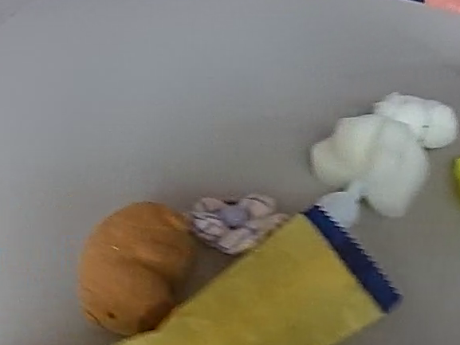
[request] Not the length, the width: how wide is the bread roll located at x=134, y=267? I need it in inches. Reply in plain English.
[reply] A gripper closing on the bread roll located at x=134, y=267 needs an opening of about 1.4 inches.
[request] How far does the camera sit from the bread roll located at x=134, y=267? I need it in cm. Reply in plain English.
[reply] From where the picture was taken, the bread roll located at x=134, y=267 is about 15.3 centimeters away.
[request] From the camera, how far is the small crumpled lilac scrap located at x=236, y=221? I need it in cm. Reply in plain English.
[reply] From the lens, the small crumpled lilac scrap located at x=236, y=221 is about 18.4 centimeters away.
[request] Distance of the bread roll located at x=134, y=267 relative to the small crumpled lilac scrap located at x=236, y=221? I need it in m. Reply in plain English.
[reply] Going straight from the small crumpled lilac scrap located at x=236, y=221 to the bread roll located at x=134, y=267 covers 0.049 meters.
